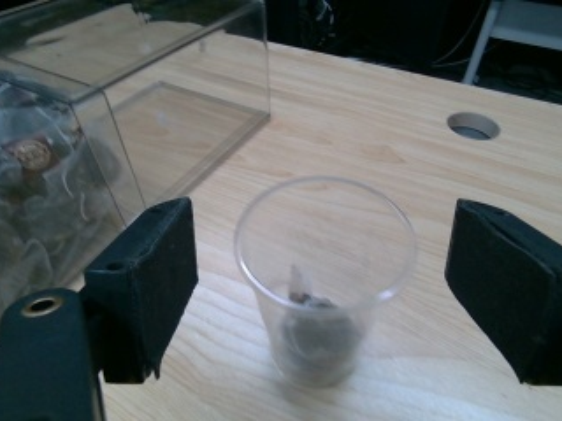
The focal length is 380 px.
Given 14 cm, is point (150, 197) nearer the camera than that? (yes/no)
=> no
Given 50 cm, is point (501, 392) nearer the camera than that? (yes/no)
=> yes
Given 59 cm, is point (545, 109) nearer the camera than that? (yes/no)
=> yes
